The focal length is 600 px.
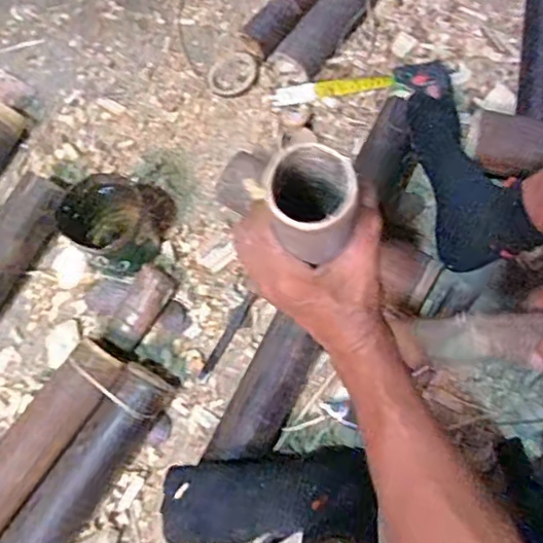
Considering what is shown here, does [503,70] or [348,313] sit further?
[503,70]

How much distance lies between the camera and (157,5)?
3.012 feet

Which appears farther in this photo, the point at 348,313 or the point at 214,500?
the point at 214,500

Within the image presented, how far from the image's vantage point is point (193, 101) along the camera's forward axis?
86.3cm

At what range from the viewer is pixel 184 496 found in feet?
2.114

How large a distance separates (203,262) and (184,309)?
0.217 feet

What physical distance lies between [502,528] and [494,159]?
1.591 feet

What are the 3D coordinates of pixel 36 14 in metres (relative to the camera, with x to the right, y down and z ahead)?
(-0.367, -0.402, 0.930)

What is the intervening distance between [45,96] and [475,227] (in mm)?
641

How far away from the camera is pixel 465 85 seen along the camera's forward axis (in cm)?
82.2

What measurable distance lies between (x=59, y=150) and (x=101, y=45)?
0.179 m

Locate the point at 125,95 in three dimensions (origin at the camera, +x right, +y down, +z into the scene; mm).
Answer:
(-214, -261, 879)

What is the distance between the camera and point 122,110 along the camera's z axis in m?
0.872

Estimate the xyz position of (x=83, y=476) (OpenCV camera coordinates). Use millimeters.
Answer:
(-212, 231, 718)

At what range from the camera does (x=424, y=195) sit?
79.6 centimetres

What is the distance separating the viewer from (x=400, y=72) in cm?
80.4

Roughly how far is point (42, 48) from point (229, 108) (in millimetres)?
307

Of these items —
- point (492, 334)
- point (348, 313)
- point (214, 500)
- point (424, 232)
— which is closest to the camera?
point (348, 313)

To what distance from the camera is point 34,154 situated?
0.874 m

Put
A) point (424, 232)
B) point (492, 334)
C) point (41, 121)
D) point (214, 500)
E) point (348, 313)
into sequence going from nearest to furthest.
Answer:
point (348, 313)
point (492, 334)
point (214, 500)
point (424, 232)
point (41, 121)

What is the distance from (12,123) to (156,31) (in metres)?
0.254

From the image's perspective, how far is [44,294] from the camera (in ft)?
2.676

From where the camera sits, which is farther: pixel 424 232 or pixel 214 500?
pixel 424 232
